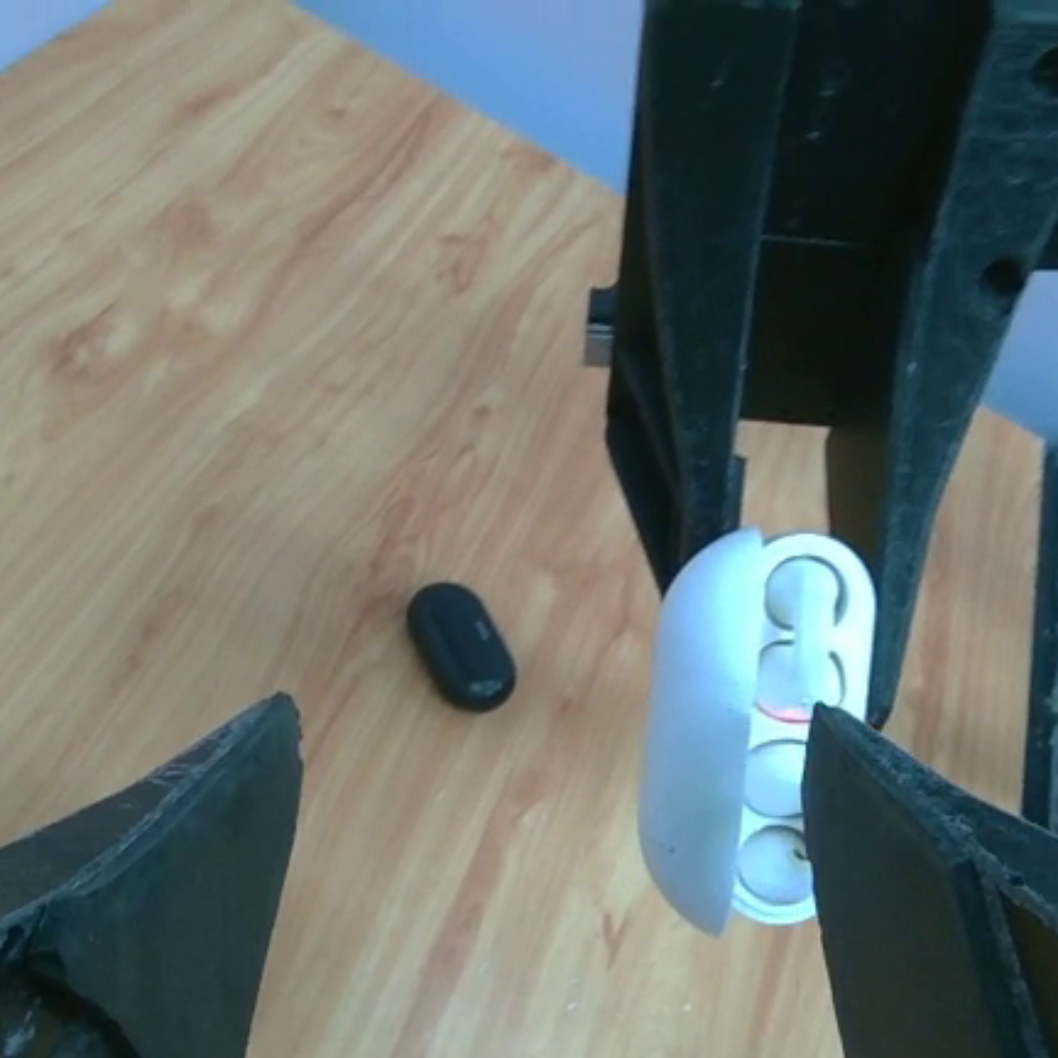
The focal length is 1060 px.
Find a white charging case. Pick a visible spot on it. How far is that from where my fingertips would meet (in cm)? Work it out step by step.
Where the fingertips would meet: at (550, 722), depth ~ 14.9 cm
White charging case: at (760, 618), depth ~ 16.6 cm
Ahead = object depth - fingertip depth = 16.6 - 14.9 = 1.7 cm
Right of the fingertips ~ 3.3 cm
Down from the fingertips ~ -1.4 cm
Total distance = sqrt(ahead**2 + right**2 + down**2) = sqrt(1.7**2 + 3.3**2 + (-1.4)**2) = 4.0 cm
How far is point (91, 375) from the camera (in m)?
0.515
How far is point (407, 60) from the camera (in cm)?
78.4
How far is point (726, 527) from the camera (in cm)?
18.4
